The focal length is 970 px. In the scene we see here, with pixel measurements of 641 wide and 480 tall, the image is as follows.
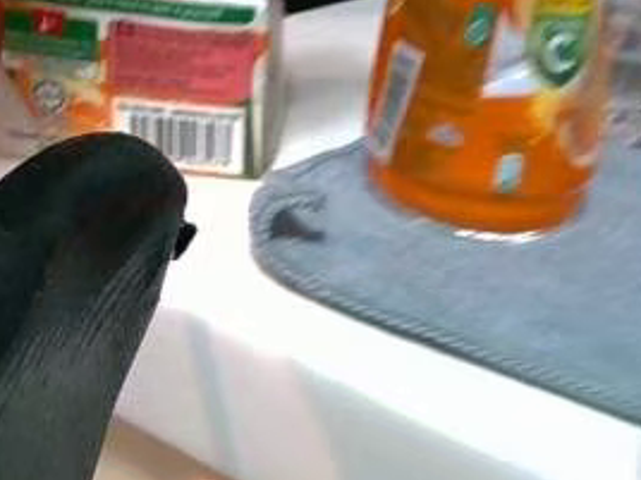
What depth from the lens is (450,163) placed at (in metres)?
0.21

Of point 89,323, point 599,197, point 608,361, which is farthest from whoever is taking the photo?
point 599,197

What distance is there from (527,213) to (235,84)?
0.246 ft

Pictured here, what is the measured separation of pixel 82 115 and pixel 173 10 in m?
0.04

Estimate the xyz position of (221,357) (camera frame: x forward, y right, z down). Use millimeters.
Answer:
(191, -18, 22)

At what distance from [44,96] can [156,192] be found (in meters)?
0.15

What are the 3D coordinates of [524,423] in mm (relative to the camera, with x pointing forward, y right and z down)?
(167, 35, 31)

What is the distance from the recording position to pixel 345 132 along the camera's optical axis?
0.899ft

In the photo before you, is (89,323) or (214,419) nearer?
(89,323)

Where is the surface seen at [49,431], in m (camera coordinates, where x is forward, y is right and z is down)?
(0.077, -0.020, 0.014)

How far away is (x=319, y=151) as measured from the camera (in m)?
0.26

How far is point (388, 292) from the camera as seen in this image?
7.72 inches

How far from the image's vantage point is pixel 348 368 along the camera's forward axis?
0.591ft

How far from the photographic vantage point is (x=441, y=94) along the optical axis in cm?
20.6

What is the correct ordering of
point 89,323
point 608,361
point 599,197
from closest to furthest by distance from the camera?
point 89,323 < point 608,361 < point 599,197

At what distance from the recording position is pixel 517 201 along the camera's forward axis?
0.693ft

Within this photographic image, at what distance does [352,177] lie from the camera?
0.24 meters

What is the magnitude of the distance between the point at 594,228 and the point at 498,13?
6.0 cm

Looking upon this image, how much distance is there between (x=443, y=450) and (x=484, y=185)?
0.07 metres

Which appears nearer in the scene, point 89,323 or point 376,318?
point 89,323

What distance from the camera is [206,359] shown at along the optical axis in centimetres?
19.3

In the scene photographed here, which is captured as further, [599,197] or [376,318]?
[599,197]

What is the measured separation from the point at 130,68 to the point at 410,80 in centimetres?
6.8
